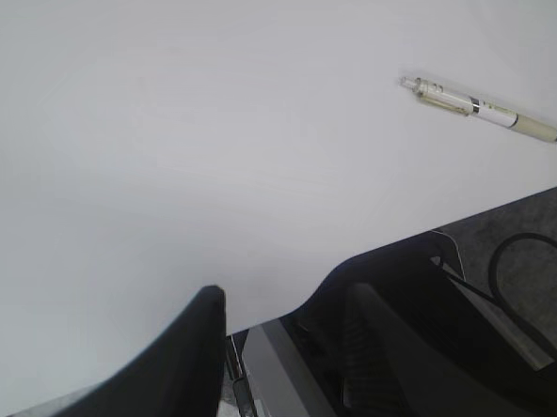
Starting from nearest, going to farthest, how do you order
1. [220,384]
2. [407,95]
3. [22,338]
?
[220,384], [22,338], [407,95]

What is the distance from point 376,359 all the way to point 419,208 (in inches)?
10.77

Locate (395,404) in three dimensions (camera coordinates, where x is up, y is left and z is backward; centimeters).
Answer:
(-3.3, -2.0, -7.9)

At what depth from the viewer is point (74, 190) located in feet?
0.998

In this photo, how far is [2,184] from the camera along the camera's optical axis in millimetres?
296

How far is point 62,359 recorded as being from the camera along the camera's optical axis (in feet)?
1.014

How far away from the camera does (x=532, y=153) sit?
36.4cm

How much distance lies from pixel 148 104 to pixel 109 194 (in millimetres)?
65

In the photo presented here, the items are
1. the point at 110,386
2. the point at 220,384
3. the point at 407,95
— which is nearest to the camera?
the point at 110,386

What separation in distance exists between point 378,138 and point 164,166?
155 millimetres

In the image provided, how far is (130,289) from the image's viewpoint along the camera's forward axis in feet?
1.031

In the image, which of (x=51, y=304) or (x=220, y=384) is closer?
(x=220, y=384)

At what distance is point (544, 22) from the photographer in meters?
0.358

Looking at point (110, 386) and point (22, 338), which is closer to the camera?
point (110, 386)

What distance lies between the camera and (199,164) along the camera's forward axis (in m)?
0.318

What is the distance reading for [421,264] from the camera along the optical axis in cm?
80.7

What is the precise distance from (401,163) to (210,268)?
159 millimetres

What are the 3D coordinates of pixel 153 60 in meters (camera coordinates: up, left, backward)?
(0.099, 0.083, -0.308)

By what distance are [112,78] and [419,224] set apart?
0.789ft

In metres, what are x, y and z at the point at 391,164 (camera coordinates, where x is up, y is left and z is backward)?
(0.033, -0.084, -0.343)

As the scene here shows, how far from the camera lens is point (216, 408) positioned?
0.108 m

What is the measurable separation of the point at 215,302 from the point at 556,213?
56.01 inches

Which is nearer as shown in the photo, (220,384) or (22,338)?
(220,384)
